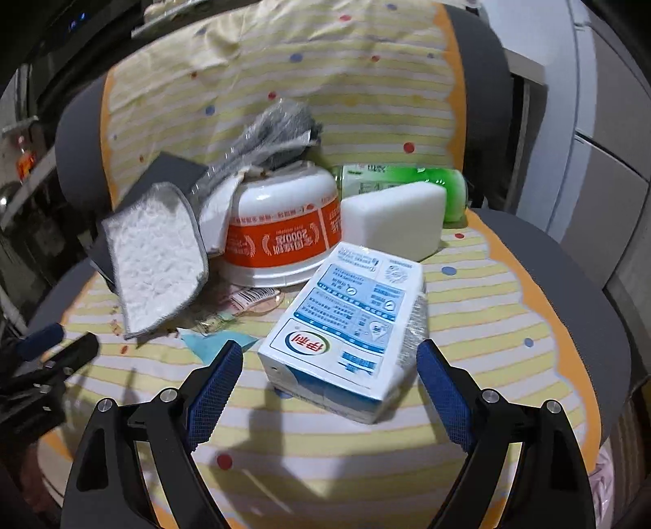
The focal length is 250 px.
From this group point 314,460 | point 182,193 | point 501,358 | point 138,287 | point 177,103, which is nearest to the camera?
point 314,460

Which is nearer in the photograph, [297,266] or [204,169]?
[297,266]

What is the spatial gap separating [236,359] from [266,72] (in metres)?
0.323

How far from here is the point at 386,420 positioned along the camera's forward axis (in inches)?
4.84

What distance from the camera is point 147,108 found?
24.2 centimetres

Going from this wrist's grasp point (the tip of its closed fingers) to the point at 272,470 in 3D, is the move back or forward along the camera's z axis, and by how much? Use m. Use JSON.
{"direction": "back", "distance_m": 0.027}

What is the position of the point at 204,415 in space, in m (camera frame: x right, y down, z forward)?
(-0.043, 0.047, 0.069)

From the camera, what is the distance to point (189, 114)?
0.259 metres

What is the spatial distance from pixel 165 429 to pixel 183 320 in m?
0.143

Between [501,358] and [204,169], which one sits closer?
[501,358]

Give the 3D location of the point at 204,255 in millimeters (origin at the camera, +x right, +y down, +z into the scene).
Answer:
(-97, -17, 179)

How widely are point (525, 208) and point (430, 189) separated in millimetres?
498

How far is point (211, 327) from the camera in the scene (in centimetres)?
16.8

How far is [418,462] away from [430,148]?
345 mm

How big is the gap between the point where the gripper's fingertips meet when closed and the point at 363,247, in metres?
0.081

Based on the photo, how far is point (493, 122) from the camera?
0.825 feet

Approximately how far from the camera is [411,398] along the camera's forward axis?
13.2 centimetres

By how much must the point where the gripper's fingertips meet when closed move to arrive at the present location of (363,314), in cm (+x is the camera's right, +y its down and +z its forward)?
(1.8, -1.6, 0.4)

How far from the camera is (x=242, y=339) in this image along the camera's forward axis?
0.527 ft

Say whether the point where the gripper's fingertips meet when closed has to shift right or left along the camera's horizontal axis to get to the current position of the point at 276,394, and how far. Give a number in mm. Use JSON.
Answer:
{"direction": "left", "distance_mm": 32}

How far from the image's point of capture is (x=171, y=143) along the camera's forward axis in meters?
0.278

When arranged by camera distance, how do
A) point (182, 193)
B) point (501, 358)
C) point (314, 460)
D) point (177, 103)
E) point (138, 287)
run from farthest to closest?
point (177, 103), point (182, 193), point (138, 287), point (501, 358), point (314, 460)

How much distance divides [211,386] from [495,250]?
282 mm

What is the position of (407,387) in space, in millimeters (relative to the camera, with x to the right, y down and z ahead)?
(48, 67, 138)

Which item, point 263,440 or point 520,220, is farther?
point 520,220

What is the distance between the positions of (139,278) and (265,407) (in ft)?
0.516

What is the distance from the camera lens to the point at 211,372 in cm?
8.4
